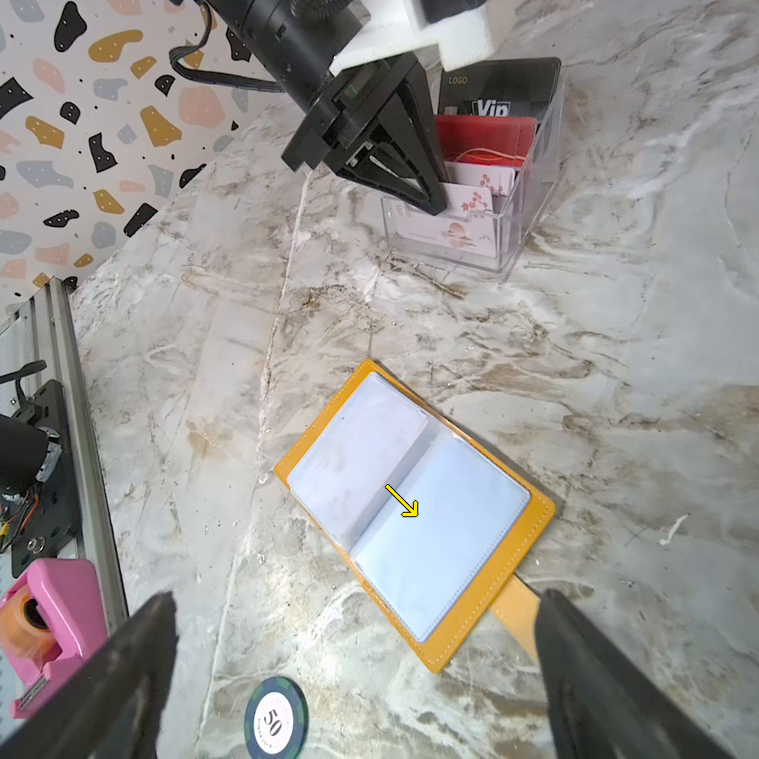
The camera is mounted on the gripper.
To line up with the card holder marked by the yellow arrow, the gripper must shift right.
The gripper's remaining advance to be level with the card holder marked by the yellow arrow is 5.1 inches.
